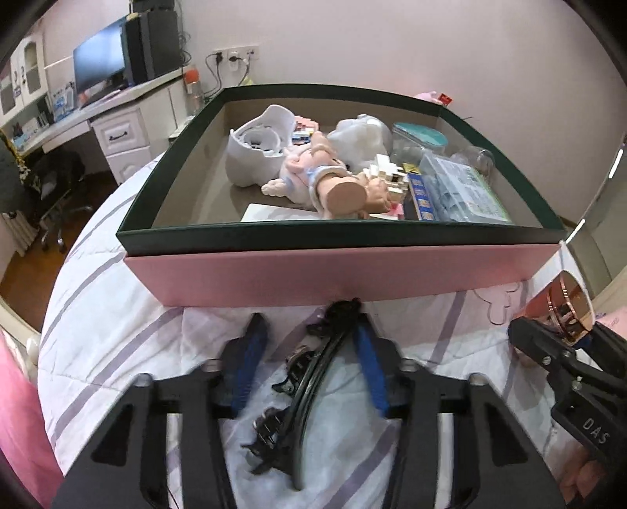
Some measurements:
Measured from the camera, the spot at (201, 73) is 0.919 m away.
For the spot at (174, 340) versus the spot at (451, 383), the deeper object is the spot at (174, 340).
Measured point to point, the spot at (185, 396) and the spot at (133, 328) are 0.075 m apart.
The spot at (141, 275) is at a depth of 0.095 m.
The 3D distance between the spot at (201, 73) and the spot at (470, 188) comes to 1.399 m.
